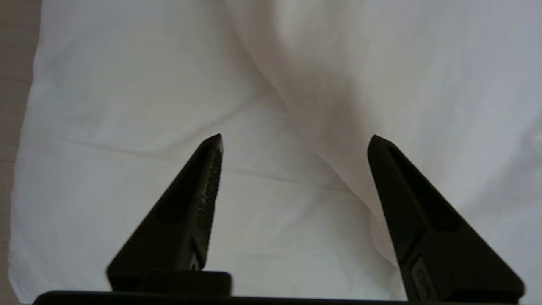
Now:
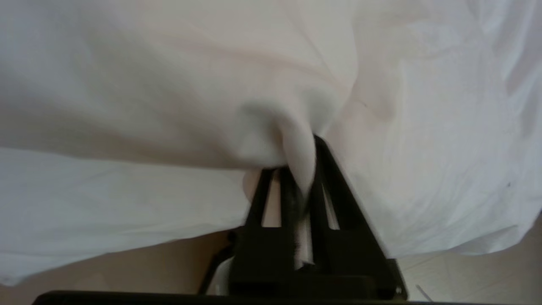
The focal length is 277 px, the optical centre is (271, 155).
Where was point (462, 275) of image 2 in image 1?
out of view
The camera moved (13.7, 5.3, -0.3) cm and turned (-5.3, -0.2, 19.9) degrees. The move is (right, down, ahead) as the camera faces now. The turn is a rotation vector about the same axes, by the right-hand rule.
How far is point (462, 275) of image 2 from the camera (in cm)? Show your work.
Same point in image 1: out of view, so can't triangulate
Depth ≈ 108.3 cm
